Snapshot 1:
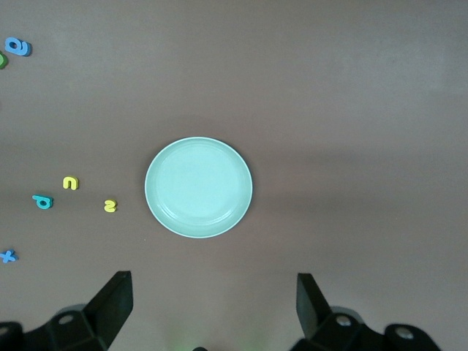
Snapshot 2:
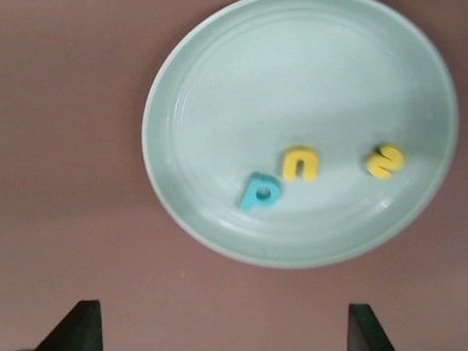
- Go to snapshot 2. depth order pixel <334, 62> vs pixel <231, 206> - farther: pixel <231, 206>
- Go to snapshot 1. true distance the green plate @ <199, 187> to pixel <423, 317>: 63.0 cm
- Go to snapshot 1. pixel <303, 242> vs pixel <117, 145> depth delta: 8.2 cm
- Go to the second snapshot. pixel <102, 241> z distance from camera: 34.9 cm
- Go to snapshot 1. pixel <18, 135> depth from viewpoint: 50.1 cm
